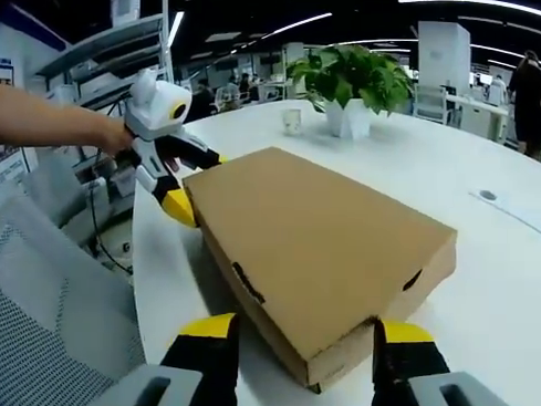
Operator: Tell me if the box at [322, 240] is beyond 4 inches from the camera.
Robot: Yes.
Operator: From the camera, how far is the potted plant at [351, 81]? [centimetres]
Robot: I'd estimate 53.8 centimetres.
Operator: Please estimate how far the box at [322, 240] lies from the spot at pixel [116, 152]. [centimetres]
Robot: About 29.4 centimetres.
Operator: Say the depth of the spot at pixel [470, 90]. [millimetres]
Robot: Depth: 3163 millimetres.
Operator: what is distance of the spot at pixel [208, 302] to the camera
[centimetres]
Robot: It's roughly 24.0 centimetres from the lens.
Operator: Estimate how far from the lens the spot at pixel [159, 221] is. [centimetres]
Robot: 40.8 centimetres from the camera.
